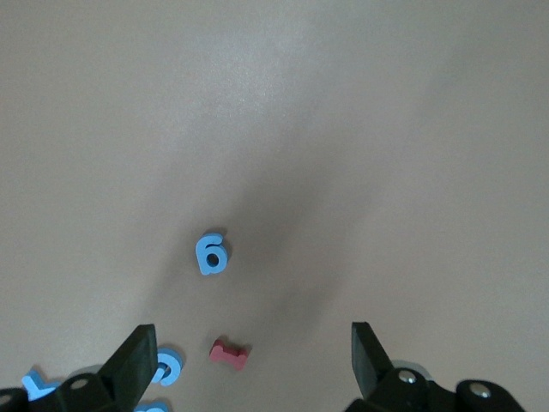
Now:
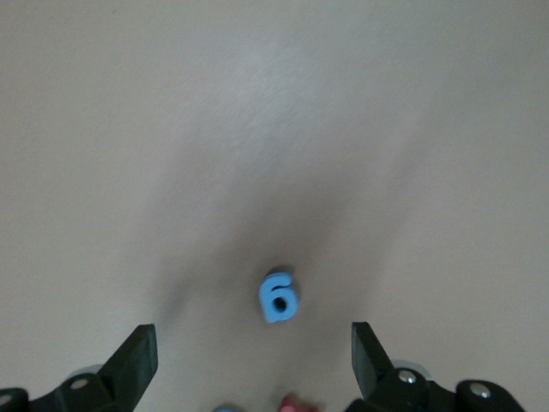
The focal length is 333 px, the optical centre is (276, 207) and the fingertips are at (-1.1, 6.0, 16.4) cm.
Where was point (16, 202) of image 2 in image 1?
out of view
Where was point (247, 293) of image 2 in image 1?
[186, 249]
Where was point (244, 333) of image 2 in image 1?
[182, 283]
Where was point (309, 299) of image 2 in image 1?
[238, 256]
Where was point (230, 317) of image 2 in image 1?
[170, 269]
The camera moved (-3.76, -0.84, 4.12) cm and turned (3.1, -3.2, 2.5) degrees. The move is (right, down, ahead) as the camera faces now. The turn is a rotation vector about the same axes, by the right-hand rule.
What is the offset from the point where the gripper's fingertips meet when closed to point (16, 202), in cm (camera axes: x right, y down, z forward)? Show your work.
Same point in image 1: out of view, so can't triangulate
Depth by eye ≈ 21.9 cm
Right of the camera ≈ -17.3 cm
Down from the camera ≈ -0.3 cm
From the fingertips = (right, down, depth) − fingertips = (-17.3, -0.3, 21.9) − (-1.1, 6.0, 16.4) = (-16.2, -6.3, 5.5) cm
Between the fingers? no
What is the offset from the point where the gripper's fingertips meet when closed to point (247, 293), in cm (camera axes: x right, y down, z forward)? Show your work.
Same point in image 1: (186, 249)
Lens distortion: small
With the camera's turn undone = (186, 249) rotated by (-3.1, 3.2, -2.5) degrees = (207, 270)
Disparity in x = 207 − 247 = -40 px
Pixels from centre = 207 − 276 = -69 px
Depth = (focal length × move right − pixels from centre × move ahead) / disparity = (333 × (-3.76) − (-69) × 4.12) / (-40) = (-1252.08 − (-284.28)) / (-40) = -967.8 / (-40) = 24.2 cm
Right of the camera = (x − centre x) × depth / focal length = (247 − 276) × 24.2 / 333 = -2.1 cm
Down from the camera = (y − centre y) × depth / focal length = (293 − 207) × 24.2 / 333 = 6.2 cm
From the fingertips = (right, down, depth) − fingertips = (-2.1, 6.2, 24.2) − (-1.1, 6.0, 16.4) = (-1.0, 0.2, 7.8) cm
Between the fingers? no
